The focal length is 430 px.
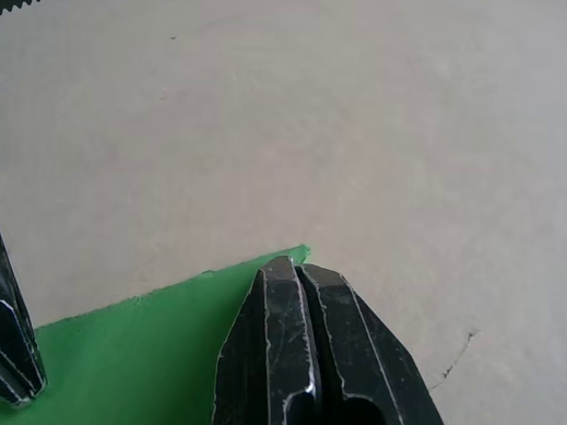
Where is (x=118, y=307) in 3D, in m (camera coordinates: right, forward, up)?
(-0.040, 0.103, -0.023)

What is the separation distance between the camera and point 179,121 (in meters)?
0.150

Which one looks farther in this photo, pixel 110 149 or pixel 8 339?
pixel 110 149

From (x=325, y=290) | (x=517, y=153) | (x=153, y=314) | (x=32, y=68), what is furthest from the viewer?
(x=32, y=68)

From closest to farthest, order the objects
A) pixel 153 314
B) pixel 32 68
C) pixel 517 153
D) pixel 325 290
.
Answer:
pixel 325 290
pixel 153 314
pixel 517 153
pixel 32 68

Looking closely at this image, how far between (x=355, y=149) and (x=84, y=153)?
0.292 ft

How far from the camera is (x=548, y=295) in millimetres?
105

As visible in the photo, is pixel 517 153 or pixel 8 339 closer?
pixel 8 339

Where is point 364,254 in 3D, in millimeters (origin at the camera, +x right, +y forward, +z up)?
(22, 118, -11)

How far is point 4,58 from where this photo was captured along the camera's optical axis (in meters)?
0.173

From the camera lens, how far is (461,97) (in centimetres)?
14.9

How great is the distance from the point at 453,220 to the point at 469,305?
2.6 centimetres

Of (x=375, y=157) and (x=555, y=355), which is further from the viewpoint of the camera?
(x=375, y=157)

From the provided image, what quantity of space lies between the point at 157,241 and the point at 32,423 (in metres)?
0.051

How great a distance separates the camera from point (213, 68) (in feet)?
0.549

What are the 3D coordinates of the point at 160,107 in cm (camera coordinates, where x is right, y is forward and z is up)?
(-4.5, 15.4, 3.8)

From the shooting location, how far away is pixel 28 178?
0.133 meters

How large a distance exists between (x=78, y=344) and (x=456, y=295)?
9.2 cm

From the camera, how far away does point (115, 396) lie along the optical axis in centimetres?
9.1

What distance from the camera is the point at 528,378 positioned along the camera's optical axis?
0.307 feet

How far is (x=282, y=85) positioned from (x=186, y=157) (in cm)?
4.7

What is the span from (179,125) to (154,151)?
0.014m

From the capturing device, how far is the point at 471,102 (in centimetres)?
14.7
